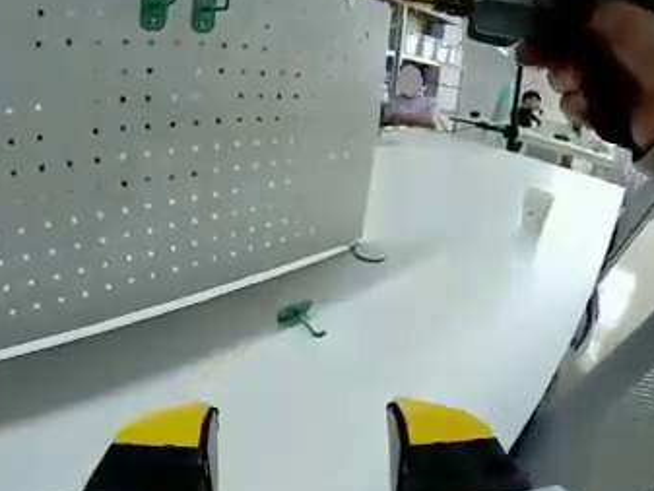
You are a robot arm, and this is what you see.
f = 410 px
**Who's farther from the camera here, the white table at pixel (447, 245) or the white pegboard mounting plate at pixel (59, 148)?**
That's the white table.

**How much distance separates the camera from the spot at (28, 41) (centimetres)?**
22.3 centimetres, roughly.

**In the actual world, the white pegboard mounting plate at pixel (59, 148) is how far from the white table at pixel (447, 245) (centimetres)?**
60.2 centimetres or so.

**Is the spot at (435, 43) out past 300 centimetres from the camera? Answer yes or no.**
Yes

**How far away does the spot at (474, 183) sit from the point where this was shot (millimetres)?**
1155 millimetres or so.

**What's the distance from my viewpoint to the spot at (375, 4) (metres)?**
Depth: 0.482 metres.

